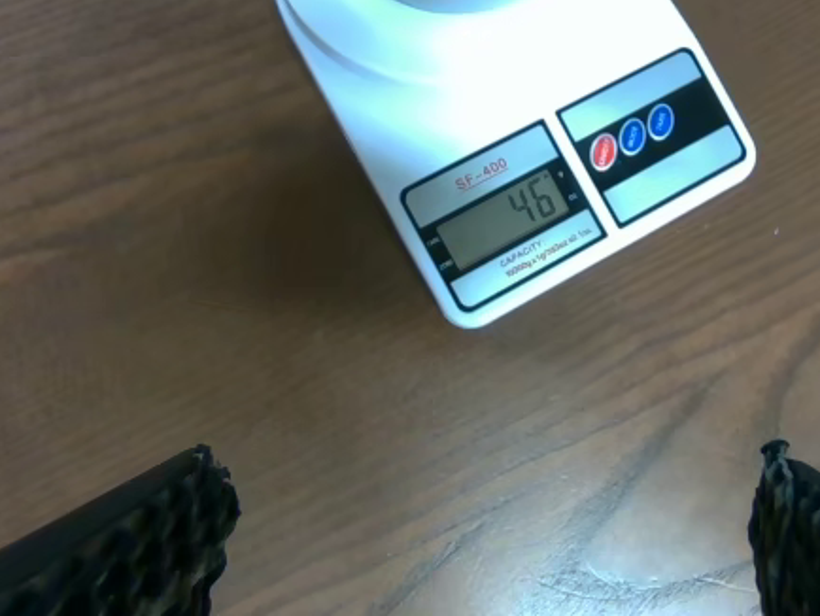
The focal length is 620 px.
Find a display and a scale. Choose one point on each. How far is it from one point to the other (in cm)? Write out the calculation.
Display: at (524, 208), depth ≈ 24.8 cm
Scale: at (537, 116), depth ≈ 25.2 cm
Offset in the image plane ≈ 3.9 cm
Depth offset = 25.2 - 24.8 = 0.4 cm
Distance = sqrt(offset in the image plane^2 + depth offset^2) = sqrt(3.9^2 + 0.4^2) = 3.9 cm
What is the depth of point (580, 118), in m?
0.255
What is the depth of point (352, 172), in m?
0.265
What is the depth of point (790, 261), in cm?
27.2
